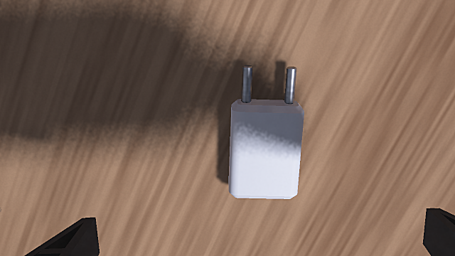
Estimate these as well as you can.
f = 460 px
In this wrist-cam shot, is point (354, 95) on the left or the right side of the fingers?
Right
What is the depth gap between the gripper fingertips and point (354, 95), along the approach direction only?
0.070 m
Hey, is the hand aimed at point (347, 72) to within about 0.028 m? Reply YES or NO.
NO
Tell me which way, left or right, the TCP should go for point (345, 193).
Right
Alignment to the charger, two components please: lateral and vertical.
Right by 0.006 m and up by 0.012 m
how far ahead along the gripper direction is point (345, 193)
0.072 m
